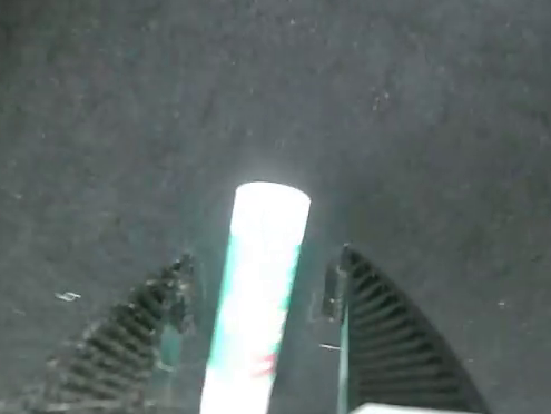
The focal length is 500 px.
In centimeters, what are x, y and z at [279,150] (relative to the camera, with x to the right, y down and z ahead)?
(0.1, -1.7, 14.8)

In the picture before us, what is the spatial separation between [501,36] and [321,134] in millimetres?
56

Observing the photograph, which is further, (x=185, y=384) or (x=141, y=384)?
(x=185, y=384)

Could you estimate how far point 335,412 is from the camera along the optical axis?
0.603 ft

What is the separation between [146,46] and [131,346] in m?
0.080

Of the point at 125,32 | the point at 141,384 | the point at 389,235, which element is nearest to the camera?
the point at 141,384

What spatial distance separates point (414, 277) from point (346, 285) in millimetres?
57

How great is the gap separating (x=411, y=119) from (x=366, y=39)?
27mm

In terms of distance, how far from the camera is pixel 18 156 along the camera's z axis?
141 millimetres

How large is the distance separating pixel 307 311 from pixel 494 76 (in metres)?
0.090

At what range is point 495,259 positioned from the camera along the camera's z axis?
16.8 cm

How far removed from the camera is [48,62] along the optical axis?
13.3 centimetres

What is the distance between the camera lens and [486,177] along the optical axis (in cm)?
15.8

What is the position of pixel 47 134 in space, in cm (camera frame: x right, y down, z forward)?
(-6.4, -2.1, 13.9)

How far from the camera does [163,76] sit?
0.451 ft

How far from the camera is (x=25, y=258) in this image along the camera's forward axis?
0.497 ft

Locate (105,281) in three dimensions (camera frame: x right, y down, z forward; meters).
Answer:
(-0.054, 0.023, 0.157)

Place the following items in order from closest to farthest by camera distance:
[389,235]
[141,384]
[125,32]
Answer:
1. [141,384]
2. [125,32]
3. [389,235]

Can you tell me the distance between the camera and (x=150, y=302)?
0.112 metres

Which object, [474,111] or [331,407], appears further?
[331,407]

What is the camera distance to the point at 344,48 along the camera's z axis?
0.461ft

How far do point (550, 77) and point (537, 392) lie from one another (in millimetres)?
112

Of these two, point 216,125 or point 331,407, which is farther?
point 331,407
